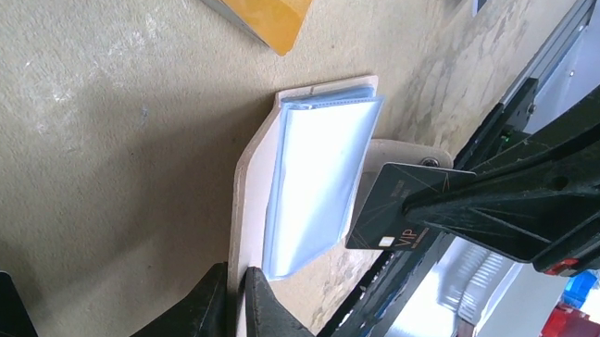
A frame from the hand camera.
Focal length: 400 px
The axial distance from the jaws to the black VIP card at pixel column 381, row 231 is 80 mm.
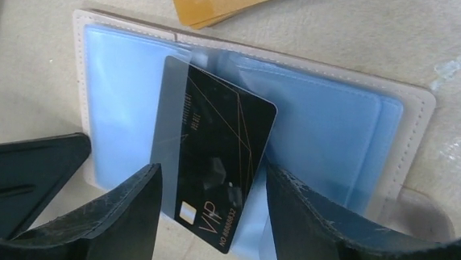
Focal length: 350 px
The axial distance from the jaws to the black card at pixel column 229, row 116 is 17 mm.
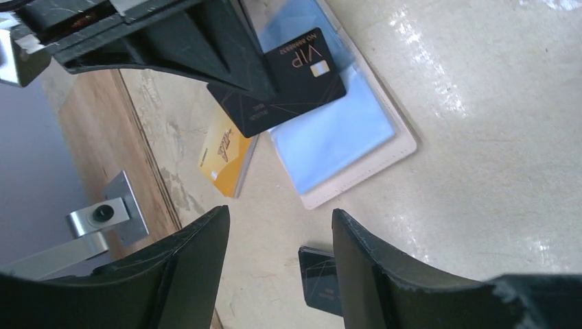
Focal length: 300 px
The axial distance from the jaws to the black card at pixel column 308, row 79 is 99 mm.
